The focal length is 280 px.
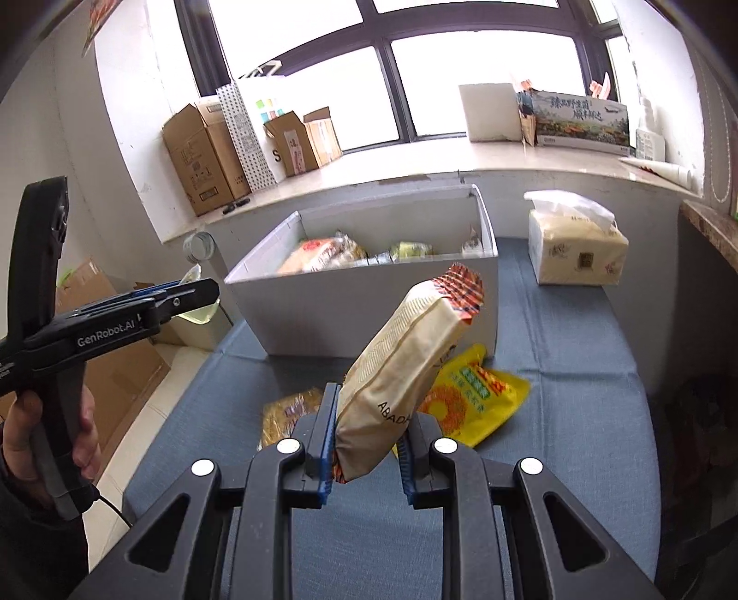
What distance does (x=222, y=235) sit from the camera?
25.76 inches

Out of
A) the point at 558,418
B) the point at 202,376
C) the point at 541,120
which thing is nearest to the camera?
the point at 558,418

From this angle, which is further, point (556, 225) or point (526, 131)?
point (526, 131)

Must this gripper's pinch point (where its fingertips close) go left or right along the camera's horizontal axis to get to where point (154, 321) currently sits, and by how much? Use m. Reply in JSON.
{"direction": "left", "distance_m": 0.110}

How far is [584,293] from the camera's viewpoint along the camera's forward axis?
29.5 cm

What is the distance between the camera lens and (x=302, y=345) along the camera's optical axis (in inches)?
13.09

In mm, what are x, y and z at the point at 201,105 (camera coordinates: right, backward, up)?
(-504, -583, 666)

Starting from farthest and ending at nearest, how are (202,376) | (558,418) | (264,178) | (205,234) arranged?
1. (264,178)
2. (205,234)
3. (202,376)
4. (558,418)

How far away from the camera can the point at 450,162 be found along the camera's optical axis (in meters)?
0.460

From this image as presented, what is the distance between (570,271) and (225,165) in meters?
0.923

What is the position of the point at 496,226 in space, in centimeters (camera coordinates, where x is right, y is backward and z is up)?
(23.1, -43.9, 16.3)

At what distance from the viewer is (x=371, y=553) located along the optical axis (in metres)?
0.160

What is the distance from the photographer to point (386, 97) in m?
0.772

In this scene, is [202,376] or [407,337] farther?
[202,376]

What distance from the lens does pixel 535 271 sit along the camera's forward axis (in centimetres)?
34.4

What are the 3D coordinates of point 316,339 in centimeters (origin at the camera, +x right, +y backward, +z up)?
(-5.4, -31.8, -2.3)

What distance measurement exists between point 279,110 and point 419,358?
106.7 cm

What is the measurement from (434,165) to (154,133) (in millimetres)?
954

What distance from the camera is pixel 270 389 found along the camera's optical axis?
12.53 inches

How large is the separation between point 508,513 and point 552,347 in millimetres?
256

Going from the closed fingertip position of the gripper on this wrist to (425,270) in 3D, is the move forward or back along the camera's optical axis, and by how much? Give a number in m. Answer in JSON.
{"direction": "forward", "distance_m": 0.094}

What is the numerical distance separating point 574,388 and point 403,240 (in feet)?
1.031

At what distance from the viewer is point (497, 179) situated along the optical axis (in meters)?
0.384

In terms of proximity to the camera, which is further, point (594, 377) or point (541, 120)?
point (541, 120)

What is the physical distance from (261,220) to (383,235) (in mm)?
324

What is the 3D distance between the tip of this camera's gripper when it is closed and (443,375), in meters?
0.141

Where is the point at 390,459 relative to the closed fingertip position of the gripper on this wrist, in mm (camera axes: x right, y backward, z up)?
(22, -91, -82)
